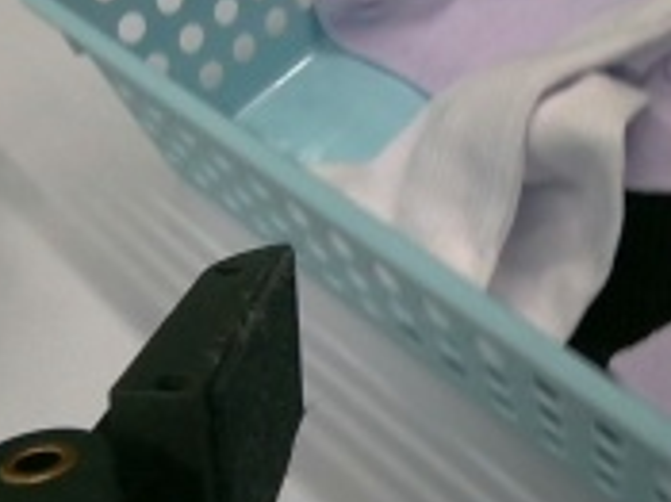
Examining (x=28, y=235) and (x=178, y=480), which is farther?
(x=28, y=235)

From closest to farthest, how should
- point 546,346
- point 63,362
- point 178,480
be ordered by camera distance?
point 178,480 < point 546,346 < point 63,362

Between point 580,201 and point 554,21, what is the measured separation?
0.113 meters

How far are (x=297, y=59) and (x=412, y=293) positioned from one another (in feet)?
0.490

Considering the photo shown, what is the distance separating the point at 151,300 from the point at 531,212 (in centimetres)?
12.5

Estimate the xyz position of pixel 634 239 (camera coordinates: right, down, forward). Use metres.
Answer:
(0.080, -0.003, 0.213)

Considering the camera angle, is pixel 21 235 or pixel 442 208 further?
pixel 21 235

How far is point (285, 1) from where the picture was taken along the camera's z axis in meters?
0.291

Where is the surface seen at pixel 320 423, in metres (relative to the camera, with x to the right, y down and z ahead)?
(-0.004, 0.048, 0.230)

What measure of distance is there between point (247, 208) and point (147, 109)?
3.8cm

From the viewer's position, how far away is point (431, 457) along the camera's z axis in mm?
217

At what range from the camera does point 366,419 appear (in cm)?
22.7

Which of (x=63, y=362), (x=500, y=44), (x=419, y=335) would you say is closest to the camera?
(x=419, y=335)

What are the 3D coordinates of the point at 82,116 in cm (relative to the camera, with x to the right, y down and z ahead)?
(-9.2, -4.9, 32.1)

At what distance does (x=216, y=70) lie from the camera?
0.285 m

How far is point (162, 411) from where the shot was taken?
0.070 m

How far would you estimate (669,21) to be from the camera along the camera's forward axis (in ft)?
0.676

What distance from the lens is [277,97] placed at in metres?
0.300

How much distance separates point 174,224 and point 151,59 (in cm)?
5.3

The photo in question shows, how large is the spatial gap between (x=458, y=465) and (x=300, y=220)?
0.076 metres

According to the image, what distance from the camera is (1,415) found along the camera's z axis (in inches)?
10.11

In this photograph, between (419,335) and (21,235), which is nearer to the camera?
(419,335)

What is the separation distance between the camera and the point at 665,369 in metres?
0.191
